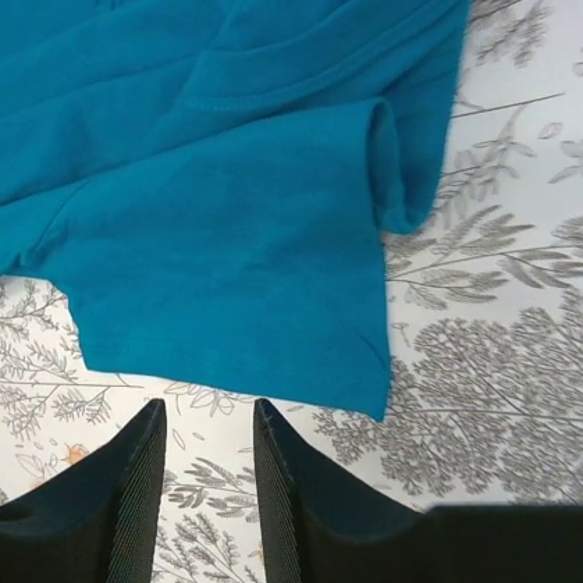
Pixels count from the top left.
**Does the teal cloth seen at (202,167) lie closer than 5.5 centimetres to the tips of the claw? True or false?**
false

